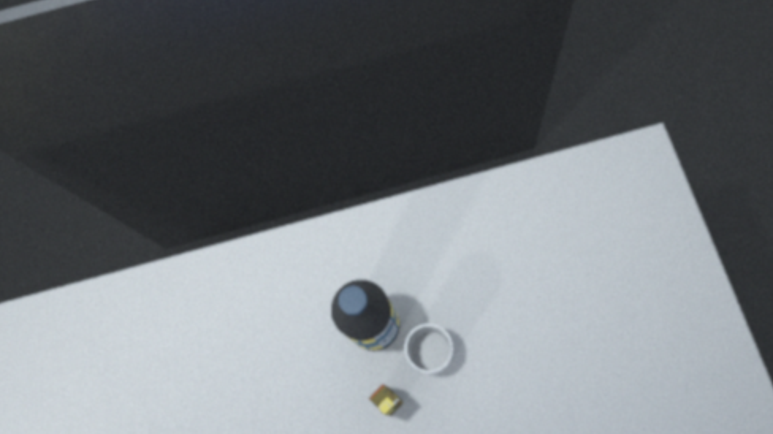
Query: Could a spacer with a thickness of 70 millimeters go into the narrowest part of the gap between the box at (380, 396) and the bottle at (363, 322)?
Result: No.
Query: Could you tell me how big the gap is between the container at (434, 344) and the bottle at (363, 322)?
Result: 19 millimeters.
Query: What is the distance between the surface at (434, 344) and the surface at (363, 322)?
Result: 184 millimeters.
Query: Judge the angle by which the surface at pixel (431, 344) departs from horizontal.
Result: 1 deg.
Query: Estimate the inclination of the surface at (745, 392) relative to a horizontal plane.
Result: 0 deg.
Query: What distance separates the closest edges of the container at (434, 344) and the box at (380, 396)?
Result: 40 millimeters.
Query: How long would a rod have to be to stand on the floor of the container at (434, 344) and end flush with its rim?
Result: 56 millimeters.
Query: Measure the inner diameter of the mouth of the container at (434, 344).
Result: 55 millimeters.
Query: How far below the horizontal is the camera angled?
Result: 73 deg.
